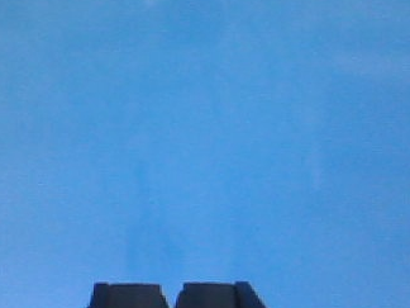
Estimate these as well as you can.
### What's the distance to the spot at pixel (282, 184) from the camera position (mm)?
Close to 424 mm.

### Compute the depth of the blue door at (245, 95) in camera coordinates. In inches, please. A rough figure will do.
Somewhere near 15 in.

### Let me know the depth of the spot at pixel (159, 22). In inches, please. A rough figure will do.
Estimated at 14 in.

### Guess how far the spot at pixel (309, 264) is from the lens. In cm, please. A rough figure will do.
I'd estimate 46 cm.

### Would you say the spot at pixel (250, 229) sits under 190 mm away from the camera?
No

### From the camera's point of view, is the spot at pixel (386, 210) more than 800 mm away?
No

